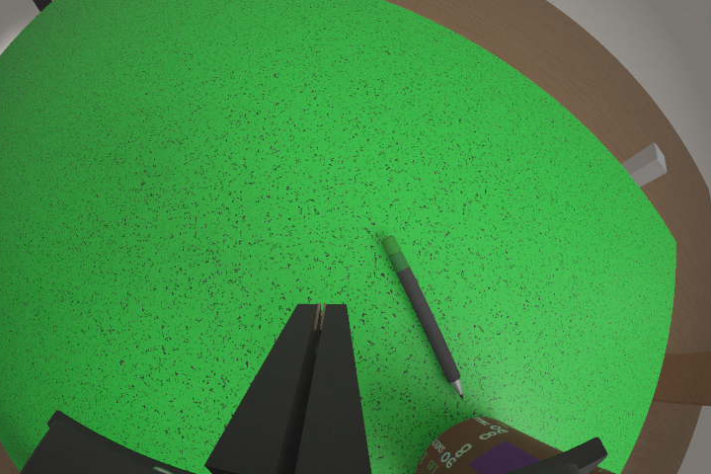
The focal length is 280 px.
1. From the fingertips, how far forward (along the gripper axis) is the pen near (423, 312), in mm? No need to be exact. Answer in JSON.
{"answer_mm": 47}
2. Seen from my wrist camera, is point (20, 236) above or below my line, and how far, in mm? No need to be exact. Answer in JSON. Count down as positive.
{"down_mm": -9}
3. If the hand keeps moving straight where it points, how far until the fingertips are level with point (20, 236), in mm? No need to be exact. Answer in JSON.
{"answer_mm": 48}
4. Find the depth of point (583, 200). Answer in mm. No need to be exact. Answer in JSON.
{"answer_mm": 195}
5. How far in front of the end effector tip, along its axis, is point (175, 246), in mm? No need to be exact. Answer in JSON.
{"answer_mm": 64}
